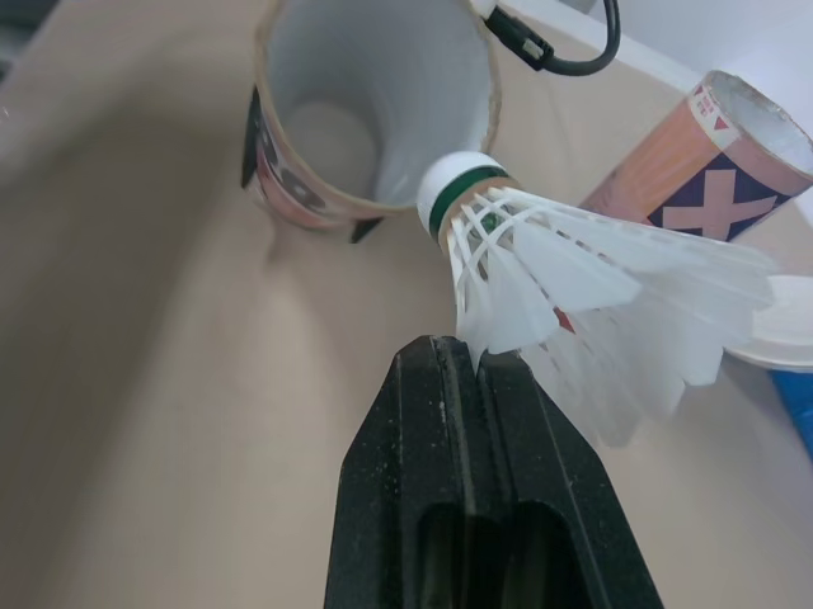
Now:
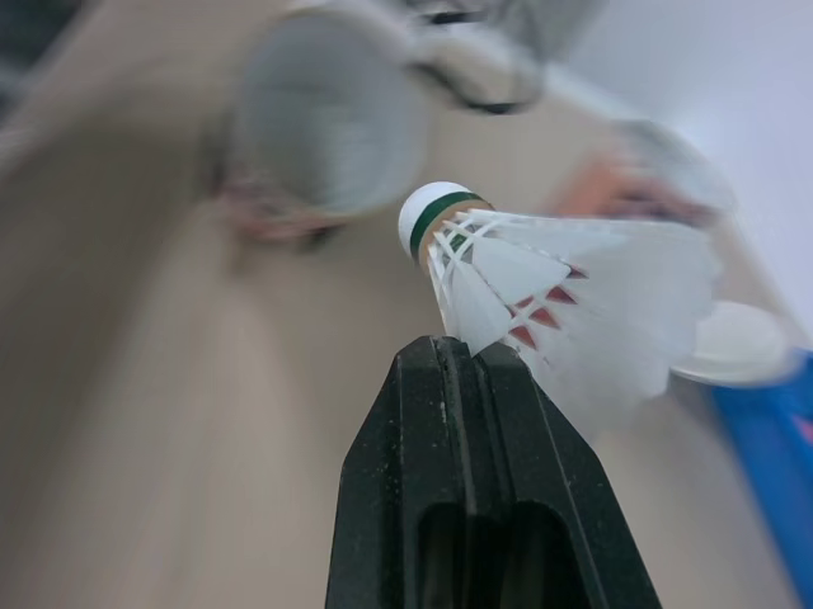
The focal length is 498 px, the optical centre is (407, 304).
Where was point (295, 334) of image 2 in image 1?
[344, 330]
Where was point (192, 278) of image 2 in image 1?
[231, 273]
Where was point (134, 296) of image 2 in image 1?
[171, 296]
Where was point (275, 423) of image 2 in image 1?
[331, 430]
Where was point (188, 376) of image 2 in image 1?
[236, 382]
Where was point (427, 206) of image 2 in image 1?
moved
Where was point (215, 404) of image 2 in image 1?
[267, 412]
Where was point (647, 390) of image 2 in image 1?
moved
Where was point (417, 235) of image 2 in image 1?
moved
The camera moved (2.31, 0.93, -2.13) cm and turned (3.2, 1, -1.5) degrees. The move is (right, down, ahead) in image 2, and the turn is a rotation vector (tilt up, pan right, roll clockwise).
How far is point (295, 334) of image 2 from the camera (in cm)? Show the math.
In image 1: (344, 330)
Lens distortion: small
With the camera's turn undone = (344, 330) rotated by (-3.2, -1, 1.5) degrees = (334, 356)
Parallax in x = 334 − 295 = 39 px
Pixels from centre = 334 − 407 = -73 px
Depth = (focal length × move right − pixels from centre × move ahead) ÷ parallax = (498 × 2.31 − (-73) × (-2.13)) ÷ 39 = (1150.38 − 155.49) ÷ 39 = 994.89 ÷ 39 = 25.5 cm
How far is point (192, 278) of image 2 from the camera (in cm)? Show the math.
In image 1: (231, 273)
Lens distortion: small
With the camera's turn undone = (231, 273) rotated by (-3.2, -1, 1.5) degrees = (222, 296)
Parallax in x = 222 − 192 = 30 px
Pixels from centre = 222 − 407 = -185 px
Depth = (focal length × move right − pixels from centre × move ahead) ÷ parallax = (498 × 2.31 − (-185) × (-2.13)) ÷ 30 = (1150.38 − 394.05) ÷ 30 = 756.33 ÷ 30 = 25.2 cm
